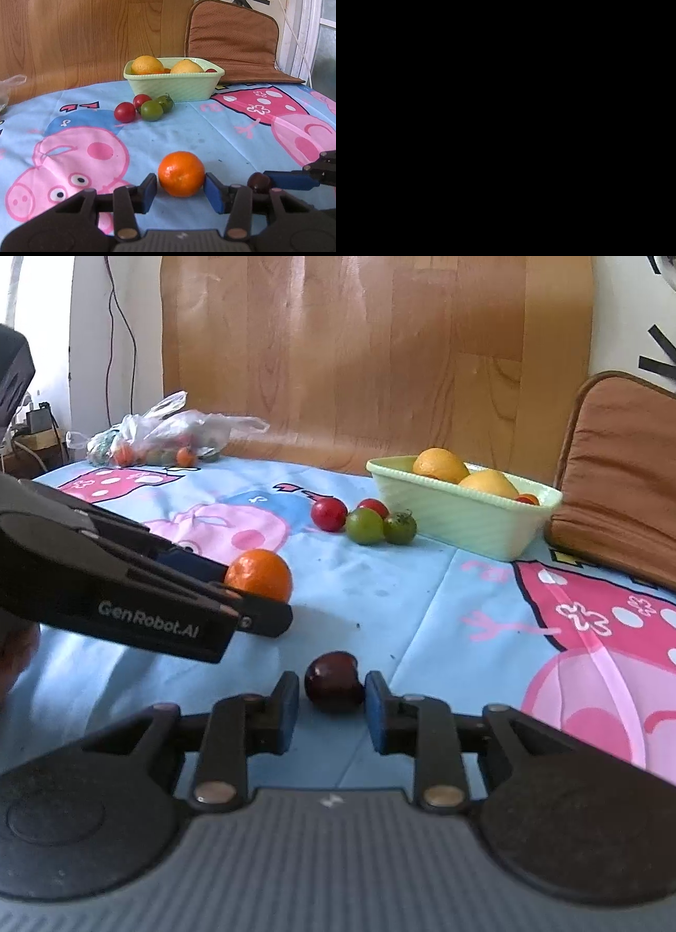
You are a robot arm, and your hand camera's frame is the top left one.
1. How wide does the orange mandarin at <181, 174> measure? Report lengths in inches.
Something like 1.5 inches.
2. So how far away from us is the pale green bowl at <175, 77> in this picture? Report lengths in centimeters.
It's about 27.1 centimeters away.
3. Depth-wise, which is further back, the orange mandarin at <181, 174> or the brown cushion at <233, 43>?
The brown cushion, by depth.
